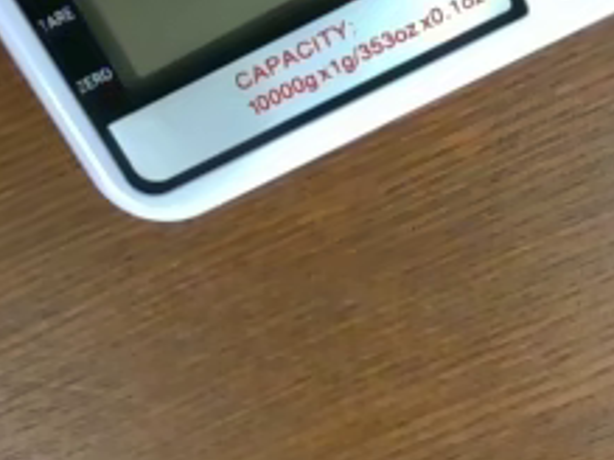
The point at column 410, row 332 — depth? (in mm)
approx. 174 millimeters
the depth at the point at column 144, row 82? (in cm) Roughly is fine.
approx. 14 centimeters
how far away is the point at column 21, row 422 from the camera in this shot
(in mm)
approx. 179 millimeters
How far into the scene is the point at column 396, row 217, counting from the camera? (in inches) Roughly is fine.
approx. 7 inches
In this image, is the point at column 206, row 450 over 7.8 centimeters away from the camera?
yes
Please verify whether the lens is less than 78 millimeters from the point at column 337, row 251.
no
